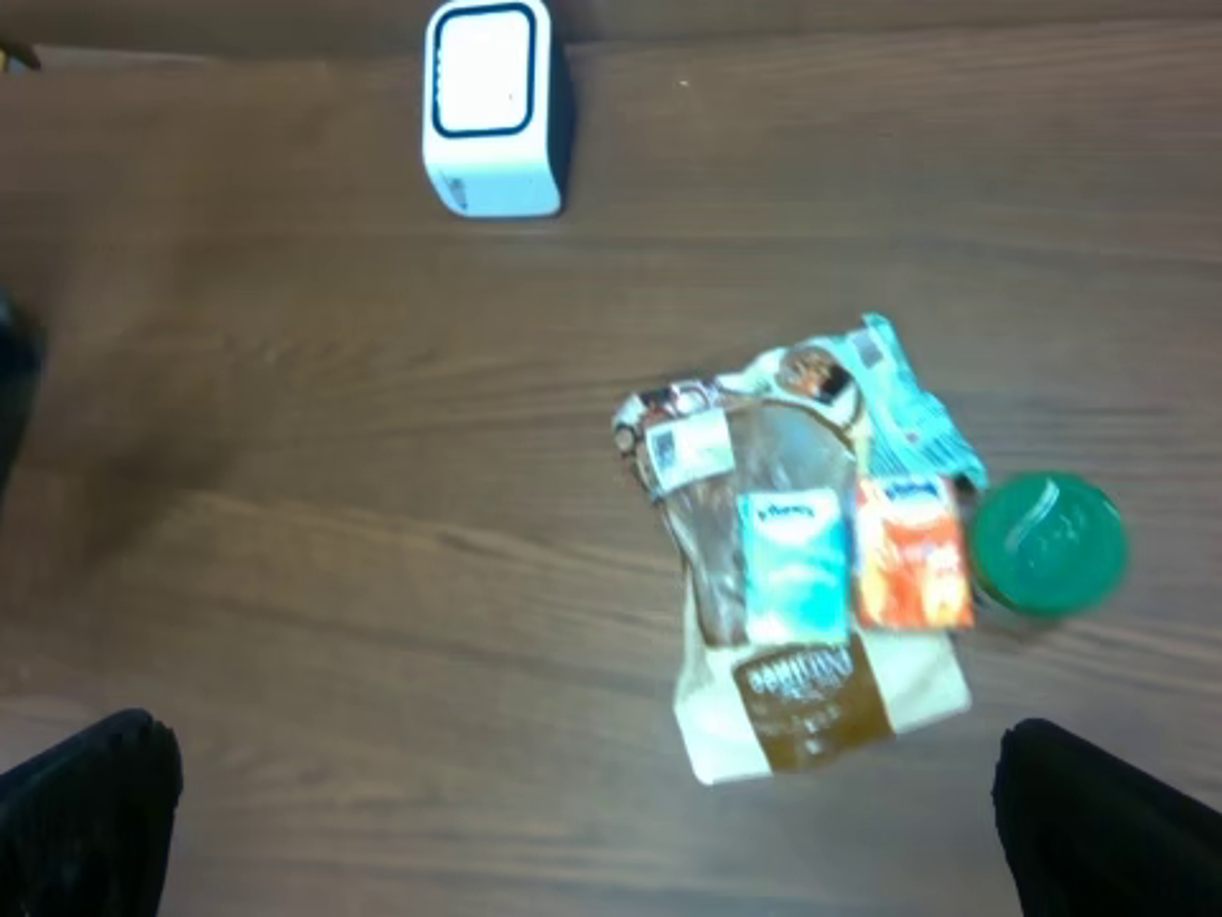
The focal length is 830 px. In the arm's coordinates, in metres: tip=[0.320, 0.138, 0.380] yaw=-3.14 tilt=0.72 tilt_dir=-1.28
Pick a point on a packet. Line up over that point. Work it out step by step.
Packet: pixel (805, 686)
Going straight down, the gripper lands at: (770, 691)
Offset right in the picture: about 0.018 m
Offset up in the picture: about 0.003 m
Picture right, in the arm's axes = (cos(yaw), sin(yaw)) = (cos(-3.14), sin(-3.14)) = (-1.000, -0.002)
Picture up, in the arm's axes = (-sin(yaw), cos(yaw)) = (0.002, -1.000)
Move = offset right * picture right + offset up * picture up = 0.018 * (-1.000, -0.002) + 0.003 * (0.002, -1.000) = (-0.018, -0.003) m
Target = tip + move = (0.320, 0.138) + (-0.018, -0.003) = (0.302, 0.135) m
Length of the move = sqrt((-0.018)^2 + (-0.003)^2) = 0.018 m
Already lined up (within 0.02 m)? 0.018 < 0.02, so yes
